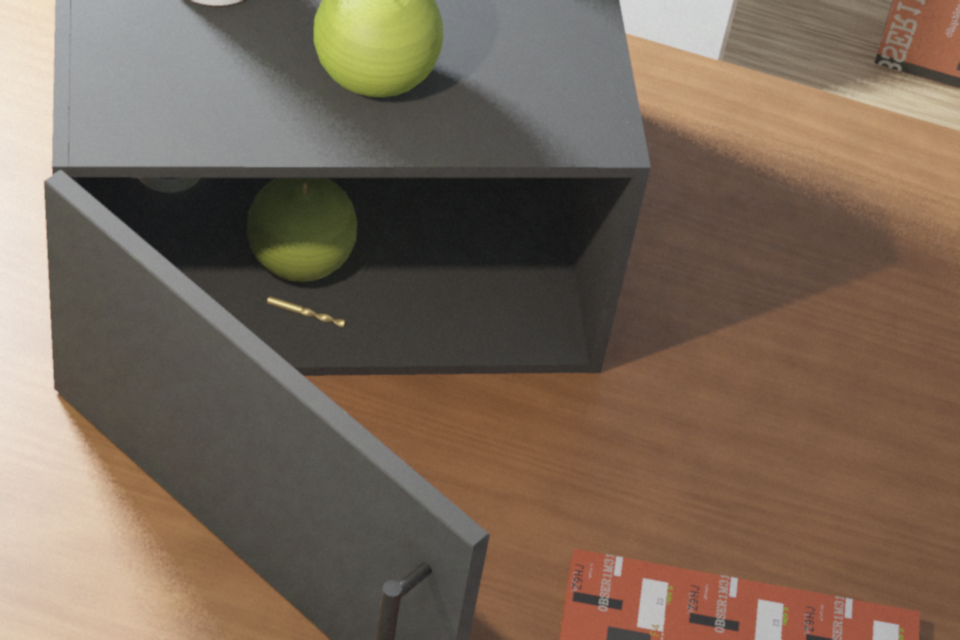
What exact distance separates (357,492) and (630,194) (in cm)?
29.0

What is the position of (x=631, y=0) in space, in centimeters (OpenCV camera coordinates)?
(16.6, -35.0, 264.1)

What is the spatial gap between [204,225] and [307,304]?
0.10 metres

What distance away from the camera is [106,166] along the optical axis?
149.0 centimetres

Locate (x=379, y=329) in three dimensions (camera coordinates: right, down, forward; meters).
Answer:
(-0.071, 0.007, 1.698)

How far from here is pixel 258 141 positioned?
151.7 centimetres

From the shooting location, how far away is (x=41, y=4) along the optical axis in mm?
1875

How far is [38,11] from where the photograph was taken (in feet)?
6.13

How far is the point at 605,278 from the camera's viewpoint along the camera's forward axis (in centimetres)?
163.7

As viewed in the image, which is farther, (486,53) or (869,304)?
(869,304)

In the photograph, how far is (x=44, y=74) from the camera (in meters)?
1.83

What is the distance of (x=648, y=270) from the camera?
69.76 inches

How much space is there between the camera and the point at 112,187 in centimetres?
175.3

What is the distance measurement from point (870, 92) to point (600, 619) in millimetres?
1356

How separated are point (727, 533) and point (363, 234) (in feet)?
1.14

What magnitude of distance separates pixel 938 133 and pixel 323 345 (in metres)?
0.54

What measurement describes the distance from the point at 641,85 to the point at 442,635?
609 mm

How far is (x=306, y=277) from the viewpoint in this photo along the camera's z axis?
1.69 metres

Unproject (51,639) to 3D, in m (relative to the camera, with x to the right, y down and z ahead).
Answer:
(-0.271, 0.202, 1.527)

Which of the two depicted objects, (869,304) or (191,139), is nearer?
(191,139)

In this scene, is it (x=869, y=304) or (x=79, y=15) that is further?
(x=869, y=304)
